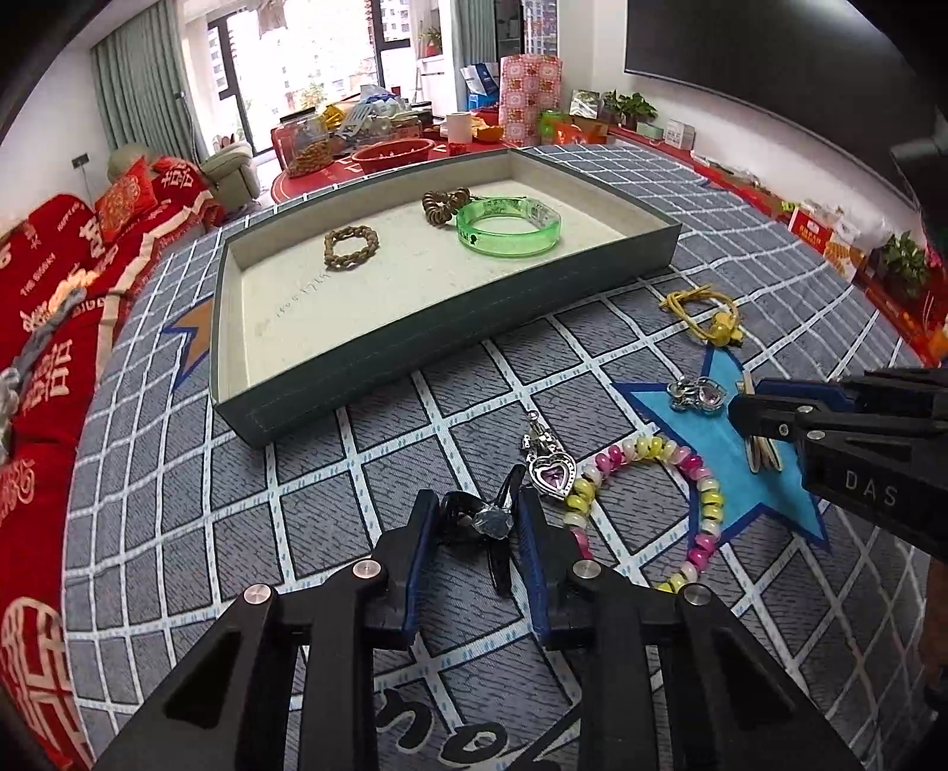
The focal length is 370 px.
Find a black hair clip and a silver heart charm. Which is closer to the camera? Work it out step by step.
Black hair clip: pixel (468, 520), depth: about 11.5 cm
Silver heart charm: pixel (551, 472), depth: about 13.6 cm
Depths: 11.5 < 13.6
Closer to the camera: black hair clip
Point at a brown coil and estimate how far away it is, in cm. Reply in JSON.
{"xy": [439, 204], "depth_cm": 26.6}
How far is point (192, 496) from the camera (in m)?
0.13
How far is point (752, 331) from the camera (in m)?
0.18
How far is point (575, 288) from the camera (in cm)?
18.9
